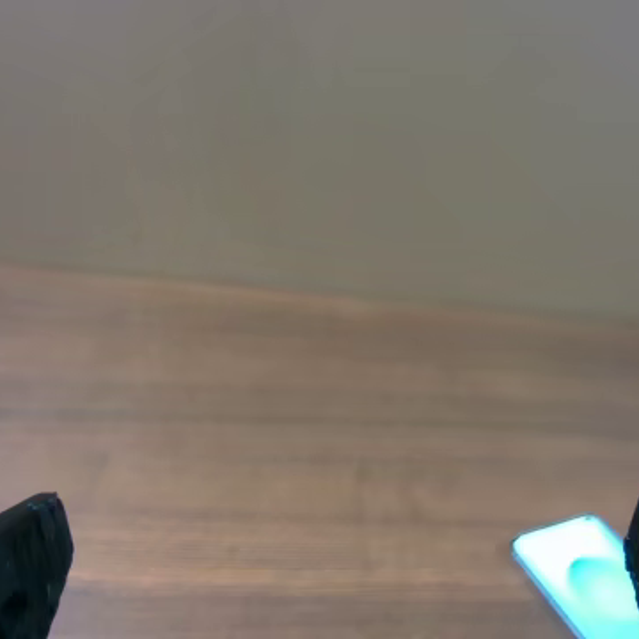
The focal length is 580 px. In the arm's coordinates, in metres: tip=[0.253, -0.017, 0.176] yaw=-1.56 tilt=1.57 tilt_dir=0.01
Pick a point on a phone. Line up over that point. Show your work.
Phone: pixel (568, 552)
Going straight down, the gripper lands: below the image
Gap right in the image: about 0.159 m
Gap up in the image: about 0.178 m
Image right, in the arm's axes = (cos(yaw), sin(yaw)) = (cos(-1.56), sin(-1.56)) = (0.011, -1.000)
Image up, in the arm's axes = (-sin(yaw), cos(yaw)) = (1.000, 0.011)
Move = gap right * image right + gap up * image up = 0.159 * (0.011, -1.000) + 0.178 * (1.000, 0.011) = (0.180, -0.157) m
Goal = tip + move = (0.253, -0.017) + (0.180, -0.157) = (0.433, -0.174) m
Distance to move = sqrt(0.180^2 + (-0.157)^2) = 0.239 m
Lined up before moving (within 0.02 m)? 0.239 >= 0.02, so no
